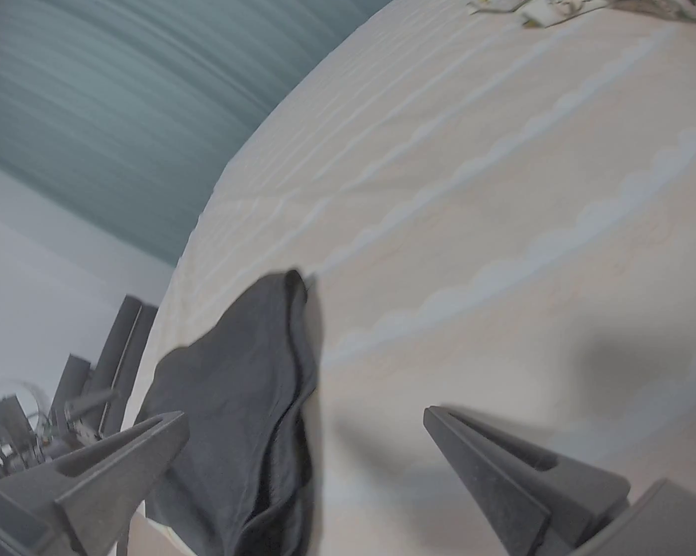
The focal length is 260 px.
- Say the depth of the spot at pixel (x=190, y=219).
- It's about 1.758 m away.
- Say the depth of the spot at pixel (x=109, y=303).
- It's about 1.656 m away.
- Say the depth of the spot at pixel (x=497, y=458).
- It's about 0.056 m away.
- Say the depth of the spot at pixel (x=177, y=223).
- It's about 1.751 m away.
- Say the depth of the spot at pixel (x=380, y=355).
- It's about 0.131 m away.
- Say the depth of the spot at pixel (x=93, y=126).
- It's about 1.018 m away.
